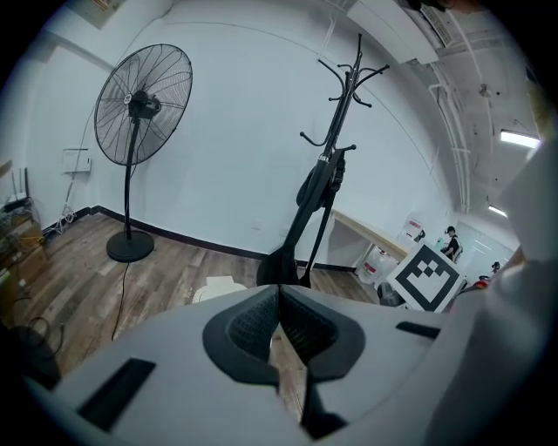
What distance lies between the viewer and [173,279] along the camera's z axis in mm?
754

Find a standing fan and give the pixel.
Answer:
(140,108)

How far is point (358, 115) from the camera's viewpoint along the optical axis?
3.511 ft

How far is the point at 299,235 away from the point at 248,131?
0.93 metres

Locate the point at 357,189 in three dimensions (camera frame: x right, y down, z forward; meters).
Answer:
(0.897, -0.355, 1.381)

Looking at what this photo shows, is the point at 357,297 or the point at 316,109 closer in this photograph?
the point at 316,109

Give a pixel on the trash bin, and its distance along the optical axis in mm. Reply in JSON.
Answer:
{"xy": [218, 287], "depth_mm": 442}

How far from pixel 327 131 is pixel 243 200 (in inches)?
40.08

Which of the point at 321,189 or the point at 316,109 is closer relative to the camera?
the point at 321,189

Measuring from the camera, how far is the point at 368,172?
4.399 ft

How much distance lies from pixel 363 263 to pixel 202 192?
7.585 feet

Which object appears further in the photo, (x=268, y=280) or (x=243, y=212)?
(x=243, y=212)

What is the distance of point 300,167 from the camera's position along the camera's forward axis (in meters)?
1.15

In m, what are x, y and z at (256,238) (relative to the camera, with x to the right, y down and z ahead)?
(-0.223, 0.181, 1.301)

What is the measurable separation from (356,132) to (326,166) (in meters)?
1.09

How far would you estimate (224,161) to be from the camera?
3.241 feet

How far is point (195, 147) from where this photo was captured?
2.914 feet

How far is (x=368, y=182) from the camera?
4.554 ft

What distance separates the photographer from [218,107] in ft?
2.66
